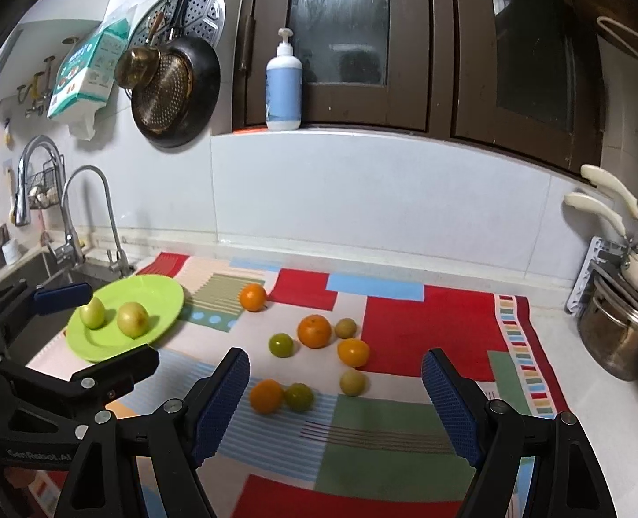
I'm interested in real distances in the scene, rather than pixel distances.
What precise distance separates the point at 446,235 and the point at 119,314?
1.650 feet

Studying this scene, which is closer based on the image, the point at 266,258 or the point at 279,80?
the point at 279,80

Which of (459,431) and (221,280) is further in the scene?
(221,280)

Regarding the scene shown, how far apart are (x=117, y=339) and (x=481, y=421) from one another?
0.42m

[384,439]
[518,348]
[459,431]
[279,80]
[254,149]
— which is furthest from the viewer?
[254,149]

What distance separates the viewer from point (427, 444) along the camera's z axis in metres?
0.19

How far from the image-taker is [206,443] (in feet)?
0.21

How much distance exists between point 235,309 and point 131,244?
411 mm

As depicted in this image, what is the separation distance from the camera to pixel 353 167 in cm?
39.8

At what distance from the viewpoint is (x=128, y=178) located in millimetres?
505

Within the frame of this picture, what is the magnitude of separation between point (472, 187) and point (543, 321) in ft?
0.88

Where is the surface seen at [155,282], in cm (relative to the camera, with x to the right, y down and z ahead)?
(-29.0, 3.7, 41.7)

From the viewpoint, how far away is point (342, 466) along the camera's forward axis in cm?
18.0

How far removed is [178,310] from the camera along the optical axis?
0.34 meters

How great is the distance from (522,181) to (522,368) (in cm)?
28.5

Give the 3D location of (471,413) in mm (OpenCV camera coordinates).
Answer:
(47, 47, 64)

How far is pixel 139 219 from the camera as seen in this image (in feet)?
1.80

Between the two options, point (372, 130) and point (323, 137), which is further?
point (372, 130)

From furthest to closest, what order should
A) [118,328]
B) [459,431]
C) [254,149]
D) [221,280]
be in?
1. [221,280]
2. [254,149]
3. [118,328]
4. [459,431]

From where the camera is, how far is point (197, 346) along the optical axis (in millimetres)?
310

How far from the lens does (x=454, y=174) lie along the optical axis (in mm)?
363

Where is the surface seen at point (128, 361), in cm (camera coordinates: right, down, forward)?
(-9.2, 4.7, 10.0)

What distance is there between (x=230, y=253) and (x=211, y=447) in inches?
18.03
